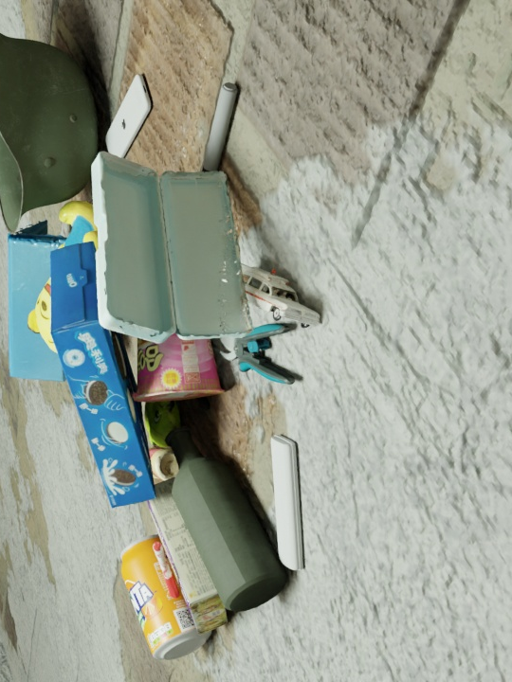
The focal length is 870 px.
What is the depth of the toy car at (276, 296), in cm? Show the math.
Edge pixels: (250, 315), (320, 315)
Actual span across the line of sight ≈ 6.2 cm
Span in the image = 320 - 250 = 70 px
Depth = focal length * actual span / span in the image = 870 * 6.2 / 70 = 77.1 cm
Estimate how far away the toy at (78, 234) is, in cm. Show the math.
Edge pixels: (87, 201), (44, 343)
Actual span across the line of sight ≈ 19.7 cm
Span in the image = sqrt((87 - 44)^2 + (343 - 201)^2) = 148 px
Depth = focal length * actual span / span in the image = 870 * 19.7 / 148 = 115.8 cm
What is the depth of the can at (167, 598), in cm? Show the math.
Edge pixels: (128, 546), (188, 654)
Actual span across the line of sight ≈ 15.7 cm
Span in the image = sqrt((188 - 128)^2 + (654 - 546)^2) = 124 px
Depth = focal length * actual span / span in the image = 870 * 15.7 / 124 = 110.2 cm
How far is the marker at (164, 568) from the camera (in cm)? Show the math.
Edge pixels: (154, 542), (176, 599)
Actual span across the line of sight ≈ 7.0 cm
Span in the image = sqrt((176 - 154)^2 + (599 - 542)^2) = 61 px
Depth = focal length * actual span / span in the image = 870 * 7.0 / 61 = 99.8 cm
